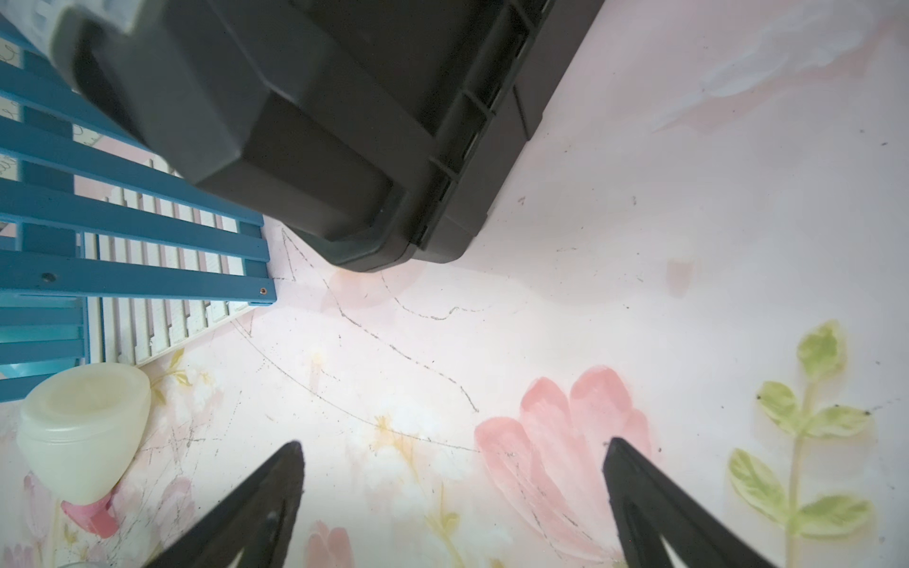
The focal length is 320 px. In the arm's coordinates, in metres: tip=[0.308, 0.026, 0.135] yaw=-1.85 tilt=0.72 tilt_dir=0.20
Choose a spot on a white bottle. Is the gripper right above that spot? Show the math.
White bottle: pixel (86, 409)
Going straight down, the gripper lands at: (522, 390)
Error right in the image ≈ -0.383 m
Error up in the image ≈ -0.032 m
Image right, in the arm's axes = (cos(yaw), sin(yaw)) = (cos(-1.85), sin(-1.85)) = (-0.276, -0.961)
Image up, in the arm's axes = (-sin(yaw), cos(yaw)) = (0.961, -0.276)
Move = error right · image right + error up · image up = -0.383 · (-0.276, -0.961) + (-0.032) · (0.961, -0.276) = (0.075, 0.377) m
Target = tip + move = (0.308, 0.026) + (0.075, 0.377) = (0.383, 0.403) m
Distance to move = √(0.075² + 0.377²) = 0.384 m
Lined up (within 0.02 m)? 0.384 ≥ 0.02, so no
